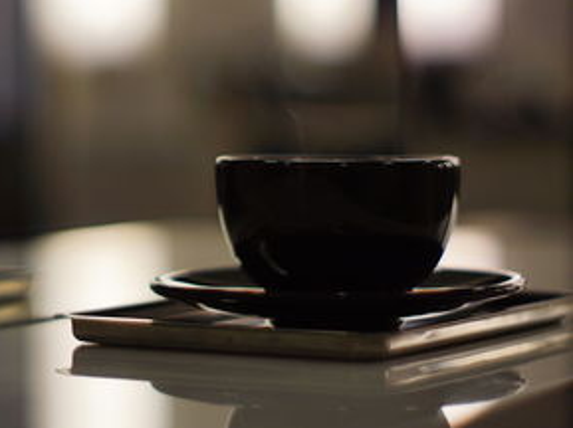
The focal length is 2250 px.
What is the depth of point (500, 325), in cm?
93.5
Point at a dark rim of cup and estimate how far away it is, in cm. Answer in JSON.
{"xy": [338, 159], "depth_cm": 92.2}
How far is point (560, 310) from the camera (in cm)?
97.2
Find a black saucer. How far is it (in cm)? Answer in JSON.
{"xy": [334, 304], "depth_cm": 87.5}
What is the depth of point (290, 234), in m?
0.913
